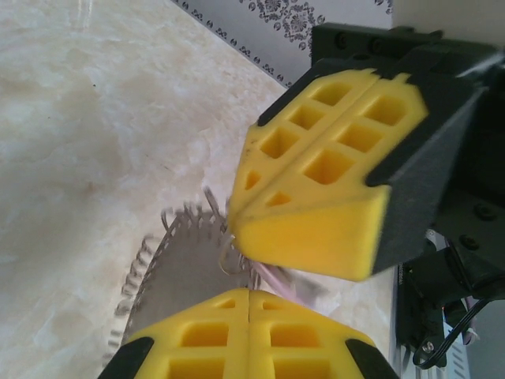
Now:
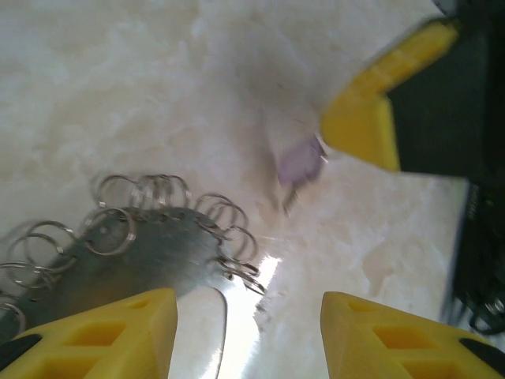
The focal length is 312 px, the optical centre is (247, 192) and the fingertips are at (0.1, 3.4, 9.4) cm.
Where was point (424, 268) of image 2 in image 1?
[372, 323]
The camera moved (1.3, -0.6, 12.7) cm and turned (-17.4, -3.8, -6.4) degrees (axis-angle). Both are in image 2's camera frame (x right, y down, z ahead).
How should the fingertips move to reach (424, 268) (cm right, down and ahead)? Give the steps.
In image 1: (372, 323)
Lens distortion: small
Without the rotation = (372, 323) rotated by (17.4, 3.8, 6.4) degrees = (376, 237)
Disparity in x = 376 - 424 = -48 px
Pixels from centre = 376 - 247 = 129 px
Depth = (focal length * move right - pixels from centre * move ahead) / disparity = (312 * 1.3 - 129 * 12.7) / (-48) = (405.6 - 1638.3) / (-48) = -1232.7 / (-48) = 25.7 cm
Right of the camera ≈ 14.8 cm
Down from the camera ≈ 6.4 cm
Offset = (right, down, depth) - fingertips = (14.8, 6.4, 25.7) - (0.1, 3.4, 9.4) = (14.7, 3.0, 16.3) cm
Between the fingers? no
